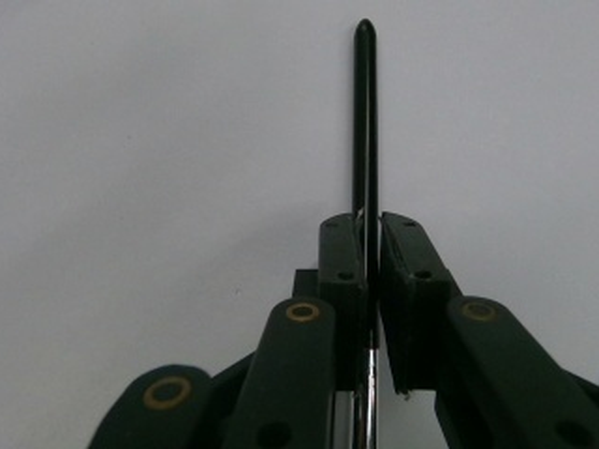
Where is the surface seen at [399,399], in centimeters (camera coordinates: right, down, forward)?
(2.2, 3.9, 8.9)

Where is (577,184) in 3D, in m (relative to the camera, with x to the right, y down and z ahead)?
(0.085, -0.012, 0.118)

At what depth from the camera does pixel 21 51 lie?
132 mm

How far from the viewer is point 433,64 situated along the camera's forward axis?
129 mm

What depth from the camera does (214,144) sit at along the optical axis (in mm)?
123

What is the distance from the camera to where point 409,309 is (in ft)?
0.242

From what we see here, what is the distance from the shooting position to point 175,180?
0.120 meters

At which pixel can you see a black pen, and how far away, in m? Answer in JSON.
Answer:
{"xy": [364, 131], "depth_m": 0.122}

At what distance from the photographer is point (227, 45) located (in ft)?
0.432

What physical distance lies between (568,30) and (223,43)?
117 mm

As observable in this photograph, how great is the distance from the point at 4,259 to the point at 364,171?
102mm

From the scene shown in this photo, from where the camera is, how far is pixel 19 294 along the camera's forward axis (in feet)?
0.367

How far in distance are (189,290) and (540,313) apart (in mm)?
97

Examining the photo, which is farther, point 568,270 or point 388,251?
point 568,270

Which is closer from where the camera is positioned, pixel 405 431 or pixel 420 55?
pixel 405 431

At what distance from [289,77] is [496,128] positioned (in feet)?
0.221

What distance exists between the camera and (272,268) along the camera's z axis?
0.113m

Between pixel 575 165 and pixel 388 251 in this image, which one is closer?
pixel 388 251
